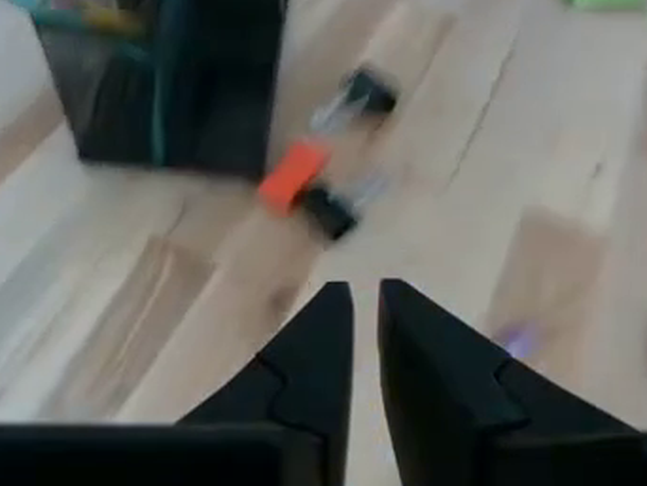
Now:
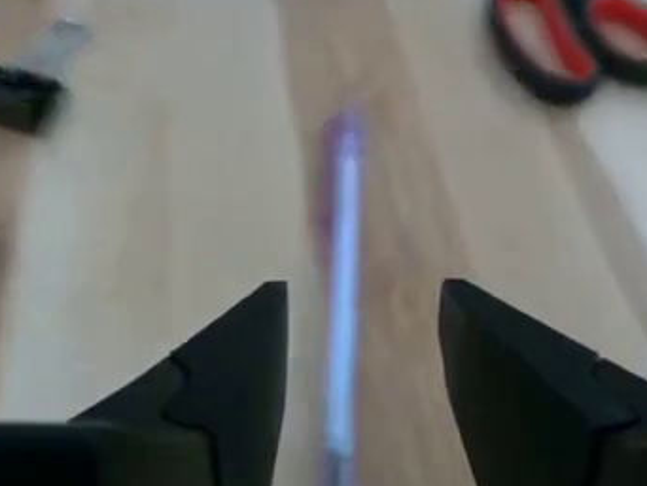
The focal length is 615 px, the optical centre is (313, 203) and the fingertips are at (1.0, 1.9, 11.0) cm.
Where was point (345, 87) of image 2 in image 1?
[535, 307]
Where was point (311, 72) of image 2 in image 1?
[517, 284]
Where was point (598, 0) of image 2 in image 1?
out of view
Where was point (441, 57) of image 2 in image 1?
[618, 320]
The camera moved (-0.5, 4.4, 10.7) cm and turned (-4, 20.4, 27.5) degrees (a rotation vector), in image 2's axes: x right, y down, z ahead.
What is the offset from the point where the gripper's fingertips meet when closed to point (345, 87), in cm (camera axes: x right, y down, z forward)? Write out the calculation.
In image 1: (535, 307)
Lens distortion: small
With the camera's turn undone = (535, 307) rotated by (4, -20.4, -27.5) degrees = (325, 203)
Shift in y = 203 - 87 = 116 px
Pixels from centre = 203 - 203 = 0 px
Depth = (focal length * move down - pixels from centre * move ahead) / shift = (615 * 4.4 - 0 * 10.7) / 116 = (2706 - 0) / 116 = 2706 / 116 = 23.3 cm
Right of the camera = (x - centre x) * depth / focal length = (345 - 313) * 23.3 / 615 = 1.2 cm
Down from the camera = (y - centre y) * depth / focal length = (87 - 203) * 23.3 / 615 = -4.4 cm
Offset = (right, down, depth) - fingertips = (1.2, -4.4, 23.3) - (1.0, 1.9, 11.0) = (0.2, -6.3, 12.3) cm
Is that point where the fingertips would close? no
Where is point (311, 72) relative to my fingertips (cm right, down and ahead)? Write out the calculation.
In image 1: (517, 284)
Lens distortion: small
With the camera's turn undone = (517, 284) rotated by (4, -20.4, -27.5) degrees = (302, 191)
Shift in y = 191 - 72 = 119 px
Pixels from centre = 191 - 203 = -12 px
Depth = (focal length * move down - pixels from centre * move ahead) / shift = (615 * 4.4 - (-12) * 10.7) / 119 = (2706 - (-128.4)) / 119 = 2834.4 / 119 = 23.8 cm
Right of the camera = (x - centre x) * depth / focal length = (311 - 313) * 23.8 / 615 = -0.1 cm
Down from the camera = (y - centre y) * depth / focal length = (72 - 203) * 23.8 / 615 = -5.1 cm
Offset = (right, down, depth) - fingertips = (-0.1, -5.1, 23.8) - (1.0, 1.9, 11.0) = (-1.1, -7.0, 12.8) cm
Is that point where the fingertips would close? no
